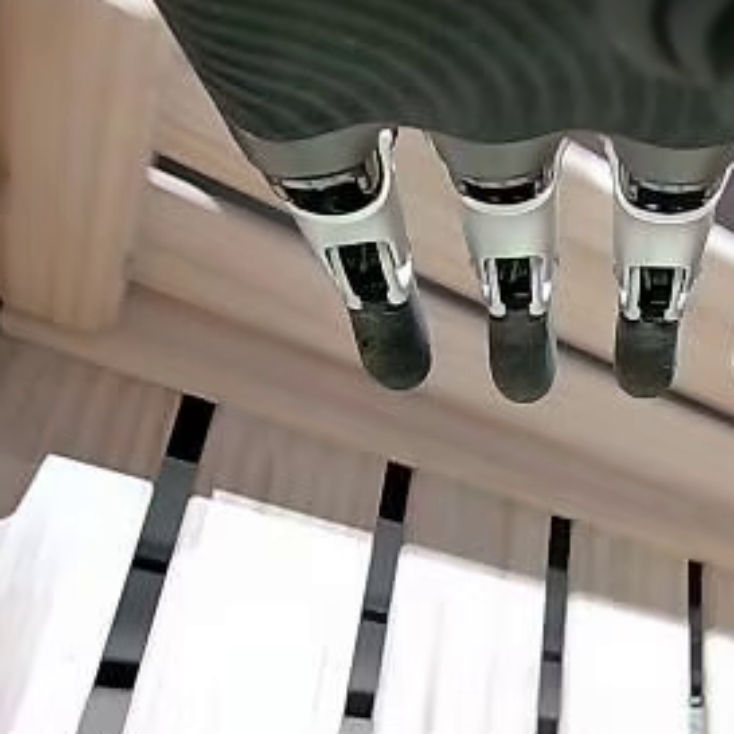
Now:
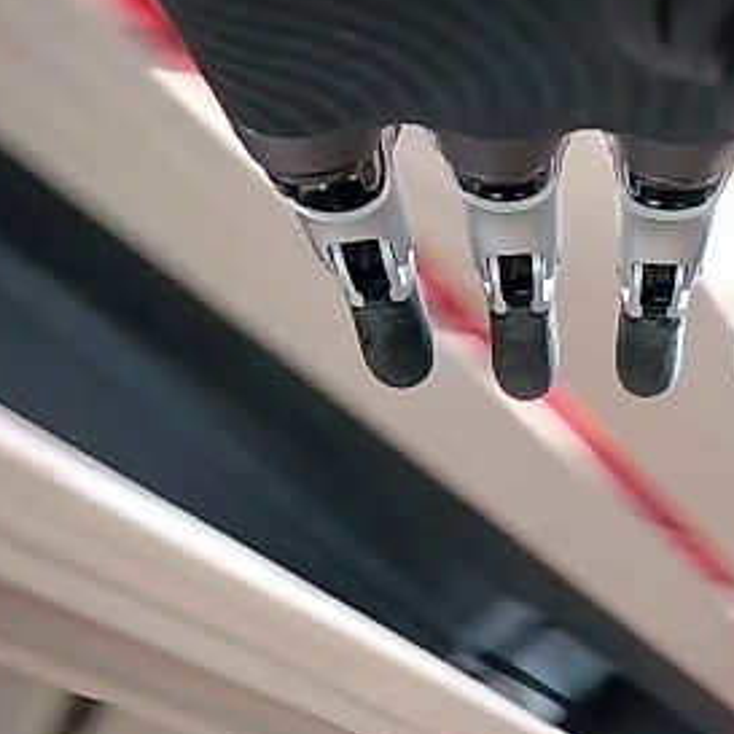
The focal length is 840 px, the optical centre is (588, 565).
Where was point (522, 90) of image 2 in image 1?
on the gripper
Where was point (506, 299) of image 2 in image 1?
on the gripper
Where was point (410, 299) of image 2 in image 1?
on the gripper
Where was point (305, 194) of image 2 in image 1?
on the gripper
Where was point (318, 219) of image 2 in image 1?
on the gripper
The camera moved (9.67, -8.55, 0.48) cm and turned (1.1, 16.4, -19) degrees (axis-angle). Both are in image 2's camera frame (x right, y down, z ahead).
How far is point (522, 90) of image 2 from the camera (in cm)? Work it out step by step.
Same point in image 1: it moves with the camera, so can't triangulate
Depth ≈ 7.4 cm
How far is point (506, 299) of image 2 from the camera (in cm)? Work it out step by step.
Same point in image 1: it moves with the camera, so can't triangulate
Depth ≈ 15.1 cm
